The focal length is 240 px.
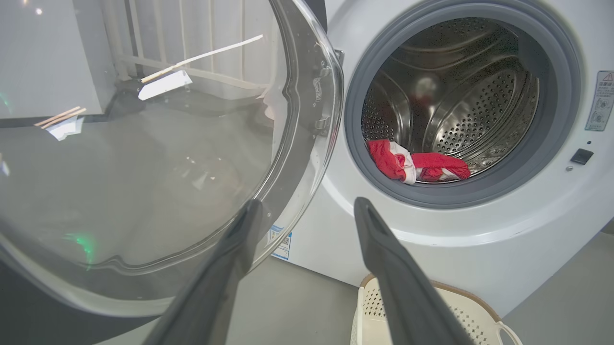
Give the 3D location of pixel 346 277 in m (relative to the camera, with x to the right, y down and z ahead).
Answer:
(0.099, 0.234, 0.584)

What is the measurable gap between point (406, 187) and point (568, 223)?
25.9cm

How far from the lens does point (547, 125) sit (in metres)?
0.33

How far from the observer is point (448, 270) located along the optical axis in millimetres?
491

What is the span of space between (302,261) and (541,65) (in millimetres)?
582

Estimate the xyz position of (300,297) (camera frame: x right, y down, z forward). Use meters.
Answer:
(-0.016, 0.268, 0.550)

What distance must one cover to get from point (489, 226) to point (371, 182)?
0.23 m

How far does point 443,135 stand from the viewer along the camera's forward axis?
66.0 cm

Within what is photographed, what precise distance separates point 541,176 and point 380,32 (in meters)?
0.34

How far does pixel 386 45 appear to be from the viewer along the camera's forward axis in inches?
12.79

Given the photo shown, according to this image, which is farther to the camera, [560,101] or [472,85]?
[472,85]

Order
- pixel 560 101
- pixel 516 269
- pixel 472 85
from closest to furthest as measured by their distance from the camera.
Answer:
pixel 560 101
pixel 516 269
pixel 472 85

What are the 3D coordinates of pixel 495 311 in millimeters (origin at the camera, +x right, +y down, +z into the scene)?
(402, 273, 482)

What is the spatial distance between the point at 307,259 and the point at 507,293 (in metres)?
0.42

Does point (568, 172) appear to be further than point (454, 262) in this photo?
No

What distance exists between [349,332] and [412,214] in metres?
0.29

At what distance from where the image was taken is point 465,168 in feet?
1.46

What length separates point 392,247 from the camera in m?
0.10

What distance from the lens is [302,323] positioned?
0.51 m

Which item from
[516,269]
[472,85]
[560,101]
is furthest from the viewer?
[472,85]

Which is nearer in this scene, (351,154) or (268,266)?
(351,154)

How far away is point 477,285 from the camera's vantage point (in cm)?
47.8

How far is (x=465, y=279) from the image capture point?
0.48 metres
